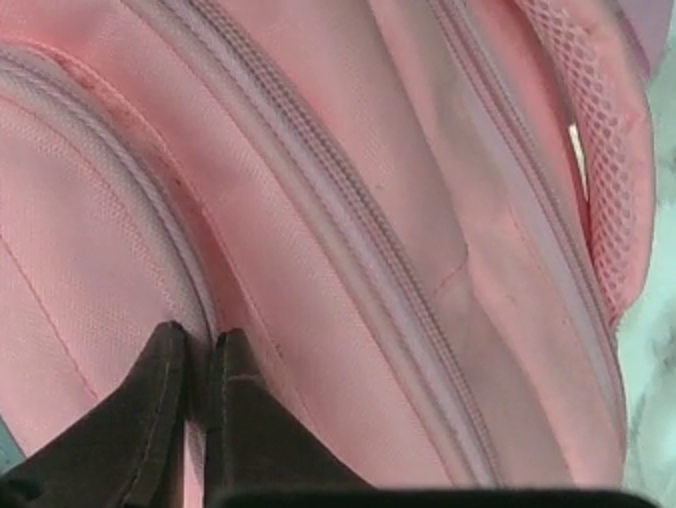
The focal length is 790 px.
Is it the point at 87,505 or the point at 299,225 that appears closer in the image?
the point at 87,505

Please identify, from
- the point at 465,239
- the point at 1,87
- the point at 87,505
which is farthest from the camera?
the point at 465,239

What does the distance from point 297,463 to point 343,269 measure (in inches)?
2.55

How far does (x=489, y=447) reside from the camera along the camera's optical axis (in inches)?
6.63

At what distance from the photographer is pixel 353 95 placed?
0.506ft

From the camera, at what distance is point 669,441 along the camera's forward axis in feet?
1.083

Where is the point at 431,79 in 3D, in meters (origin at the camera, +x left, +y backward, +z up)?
(-0.020, -0.172, 0.038)

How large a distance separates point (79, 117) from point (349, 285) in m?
0.058

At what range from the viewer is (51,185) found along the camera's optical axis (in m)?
0.140

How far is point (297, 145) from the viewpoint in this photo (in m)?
0.144

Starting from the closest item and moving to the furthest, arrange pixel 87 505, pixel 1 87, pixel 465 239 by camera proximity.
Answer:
pixel 87 505
pixel 1 87
pixel 465 239

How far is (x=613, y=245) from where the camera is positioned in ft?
0.731

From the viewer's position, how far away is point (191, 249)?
0.140m

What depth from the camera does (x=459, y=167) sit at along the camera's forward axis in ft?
0.584

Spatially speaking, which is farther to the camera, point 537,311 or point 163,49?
point 537,311

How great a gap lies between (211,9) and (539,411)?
12.0 cm

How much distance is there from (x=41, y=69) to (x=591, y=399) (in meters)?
0.153

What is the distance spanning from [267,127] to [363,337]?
1.71 inches

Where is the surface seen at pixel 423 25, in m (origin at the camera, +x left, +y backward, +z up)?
(-0.018, -0.171, 0.049)

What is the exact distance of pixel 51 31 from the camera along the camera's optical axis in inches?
5.60

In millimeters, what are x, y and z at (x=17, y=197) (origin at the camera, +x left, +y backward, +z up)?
(60, -140, 11)

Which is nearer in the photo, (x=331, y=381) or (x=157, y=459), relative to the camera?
(x=157, y=459)

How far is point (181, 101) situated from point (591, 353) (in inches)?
4.90
